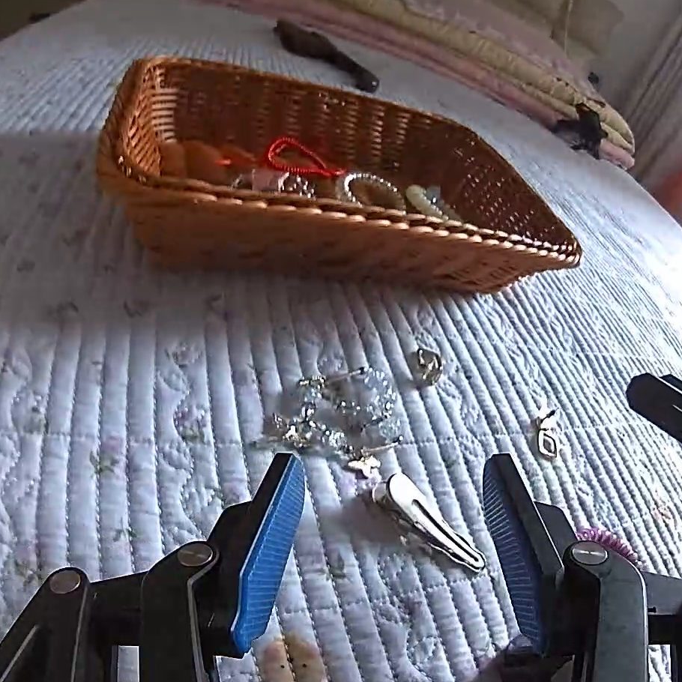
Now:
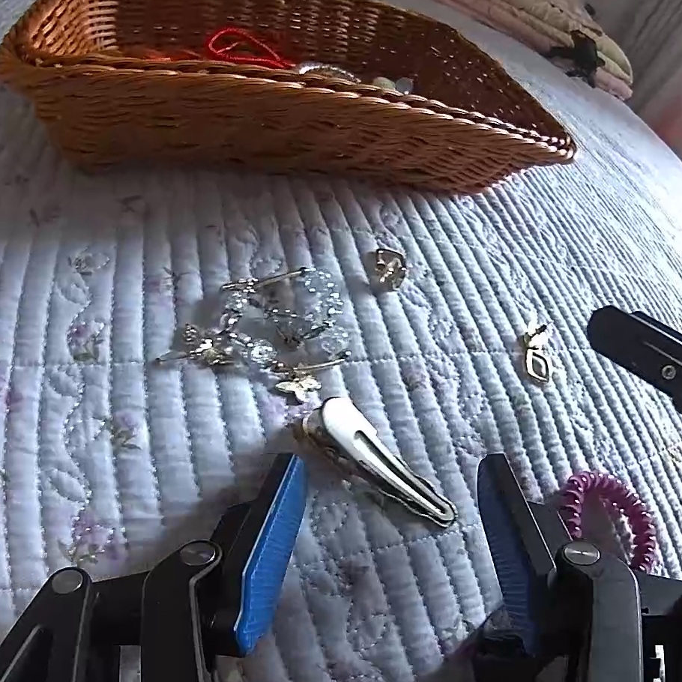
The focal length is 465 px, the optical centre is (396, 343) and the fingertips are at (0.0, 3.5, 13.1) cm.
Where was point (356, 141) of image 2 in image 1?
[399, 256]
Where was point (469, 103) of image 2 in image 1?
[489, 207]
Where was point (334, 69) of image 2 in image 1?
[374, 179]
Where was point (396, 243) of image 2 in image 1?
[432, 342]
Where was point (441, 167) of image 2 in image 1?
[468, 273]
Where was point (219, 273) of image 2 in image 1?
[293, 370]
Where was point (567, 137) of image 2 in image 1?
[574, 241]
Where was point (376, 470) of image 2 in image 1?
[426, 528]
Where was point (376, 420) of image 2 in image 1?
[424, 491]
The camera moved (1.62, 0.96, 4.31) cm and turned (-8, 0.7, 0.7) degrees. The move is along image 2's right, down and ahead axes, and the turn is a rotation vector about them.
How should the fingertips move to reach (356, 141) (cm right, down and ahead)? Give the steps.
Match in image 1: (399, 256)
Lens distortion: too large to triangulate
Depth ≈ 18.6 cm
Right of the camera ≈ -1.7 cm
Down from the camera ≈ -8.7 cm
From the fingertips = (right, down, depth) - fingertips = (-1.7, -8.7, 18.6) - (0.0, 3.5, 13.1) = (-1.7, -12.2, 5.5) cm
Between the fingers? no
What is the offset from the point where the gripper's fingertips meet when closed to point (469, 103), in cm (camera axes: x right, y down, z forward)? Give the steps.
Match in image 1: (489, 207)
Lens distortion: too large to triangulate
Depth ≈ 28.6 cm
Right of the camera ≈ 5.0 cm
Down from the camera ≈ -16.5 cm
From the fingertips = (right, down, depth) - fingertips = (5.0, -16.5, 28.6) - (0.0, 3.5, 13.1) = (5.0, -20.0, 15.5) cm
Between the fingers? no
